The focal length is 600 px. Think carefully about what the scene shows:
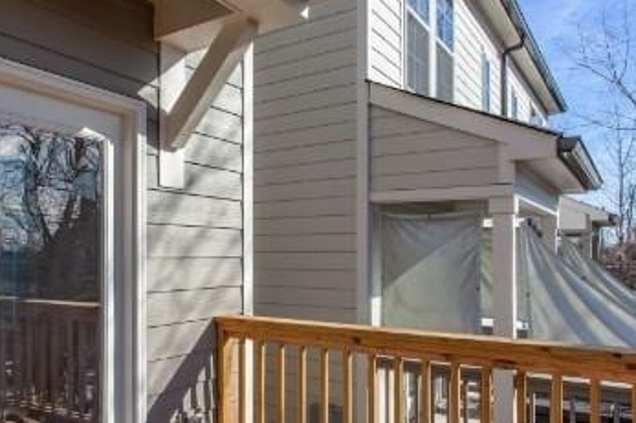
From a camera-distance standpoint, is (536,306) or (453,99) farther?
(453,99)

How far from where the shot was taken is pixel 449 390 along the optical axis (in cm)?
262

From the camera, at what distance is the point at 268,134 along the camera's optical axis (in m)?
5.60

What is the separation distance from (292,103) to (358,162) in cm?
94

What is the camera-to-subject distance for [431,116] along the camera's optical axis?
4.66 metres

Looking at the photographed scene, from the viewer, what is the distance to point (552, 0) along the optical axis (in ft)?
43.5

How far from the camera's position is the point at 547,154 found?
4.17 metres

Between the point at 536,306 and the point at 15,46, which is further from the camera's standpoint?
the point at 536,306

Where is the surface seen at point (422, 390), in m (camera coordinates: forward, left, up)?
(2.69, -0.46, -0.81)

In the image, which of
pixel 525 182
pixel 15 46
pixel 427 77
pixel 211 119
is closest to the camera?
pixel 15 46

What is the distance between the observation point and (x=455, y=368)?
2.52m

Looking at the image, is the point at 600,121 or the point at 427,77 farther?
the point at 600,121

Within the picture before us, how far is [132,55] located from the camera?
2735 mm

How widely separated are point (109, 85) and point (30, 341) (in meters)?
1.13

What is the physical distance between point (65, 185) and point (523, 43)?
858 centimetres

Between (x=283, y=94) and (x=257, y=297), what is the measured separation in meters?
1.88

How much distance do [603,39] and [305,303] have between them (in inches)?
366

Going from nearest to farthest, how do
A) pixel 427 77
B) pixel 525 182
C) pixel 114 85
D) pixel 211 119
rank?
pixel 114 85
pixel 211 119
pixel 525 182
pixel 427 77

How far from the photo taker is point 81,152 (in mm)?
2508

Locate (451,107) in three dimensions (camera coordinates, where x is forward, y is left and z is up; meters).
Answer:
(4.51, -0.95, 0.74)

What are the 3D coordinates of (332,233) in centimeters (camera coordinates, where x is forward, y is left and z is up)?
(511, -11, -19)

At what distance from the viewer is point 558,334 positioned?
15.2 feet

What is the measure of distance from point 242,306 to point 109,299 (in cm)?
98
